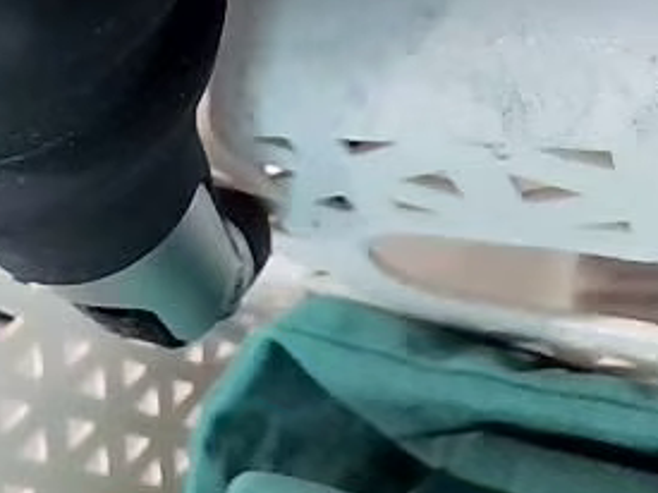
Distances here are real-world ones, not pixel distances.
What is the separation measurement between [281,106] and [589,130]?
0.121 ft

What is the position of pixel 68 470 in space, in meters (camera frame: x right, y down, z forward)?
(-0.066, 0.055, 0.188)

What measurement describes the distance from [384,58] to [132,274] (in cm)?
3.8

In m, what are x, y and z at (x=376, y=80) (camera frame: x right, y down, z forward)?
(0.005, -0.019, 0.081)

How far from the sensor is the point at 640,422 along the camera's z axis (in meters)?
0.153

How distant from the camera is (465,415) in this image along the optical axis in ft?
0.534

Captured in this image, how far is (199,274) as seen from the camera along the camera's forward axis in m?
0.095

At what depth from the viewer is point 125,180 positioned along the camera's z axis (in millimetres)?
69

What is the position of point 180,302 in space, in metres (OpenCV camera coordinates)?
(-0.019, 0.007, 0.095)

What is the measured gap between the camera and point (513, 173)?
0.085 m

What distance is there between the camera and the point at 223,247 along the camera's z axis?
0.329 ft

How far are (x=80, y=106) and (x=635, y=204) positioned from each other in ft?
0.195

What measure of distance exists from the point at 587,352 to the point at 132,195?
0.115 metres

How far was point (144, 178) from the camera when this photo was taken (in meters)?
0.071

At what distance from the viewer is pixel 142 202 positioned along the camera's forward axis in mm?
74

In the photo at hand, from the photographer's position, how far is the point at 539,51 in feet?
0.231
